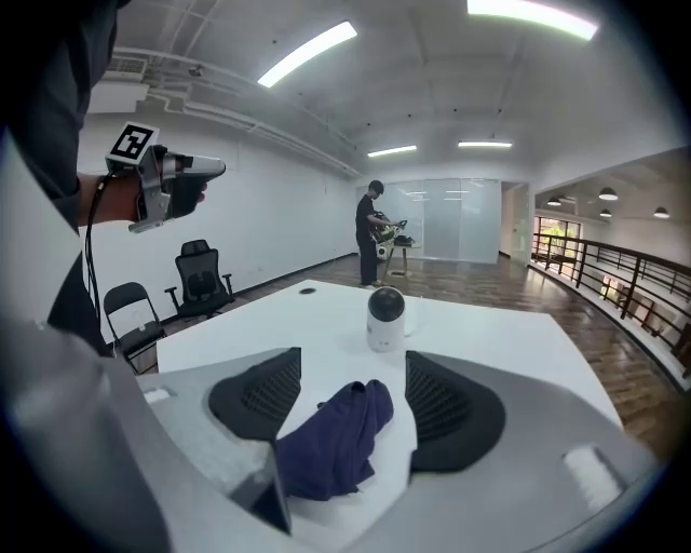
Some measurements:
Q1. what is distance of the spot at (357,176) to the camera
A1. 438 cm

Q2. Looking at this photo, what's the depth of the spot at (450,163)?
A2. 325 cm

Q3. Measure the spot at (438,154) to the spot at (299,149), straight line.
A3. 331 cm

